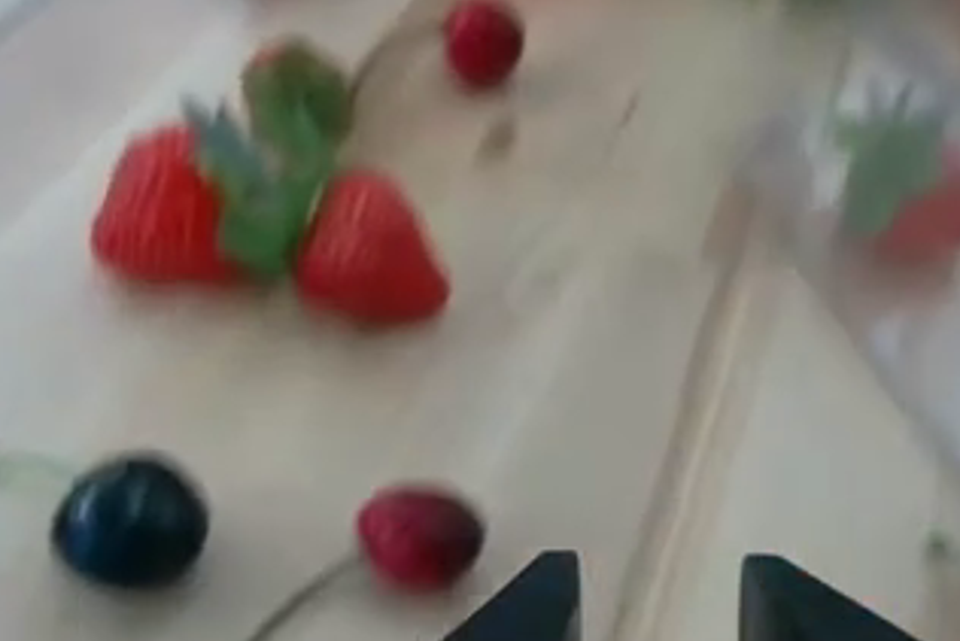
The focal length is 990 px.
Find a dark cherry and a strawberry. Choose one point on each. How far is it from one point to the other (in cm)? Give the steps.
Dark cherry: pixel (129, 521), depth ≈ 16.8 cm
Strawberry: pixel (372, 277), depth ≈ 20.6 cm
Gap in the image plane ≈ 5.8 cm
Depth gap = 20.6 - 16.8 = 3.8 cm
Distance = √(gap in the image plane² + depth gap²) = √(5.8² + 3.8²) = 6.9 cm
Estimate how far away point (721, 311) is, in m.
0.238
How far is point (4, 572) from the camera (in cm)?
18.0
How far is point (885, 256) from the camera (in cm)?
25.6
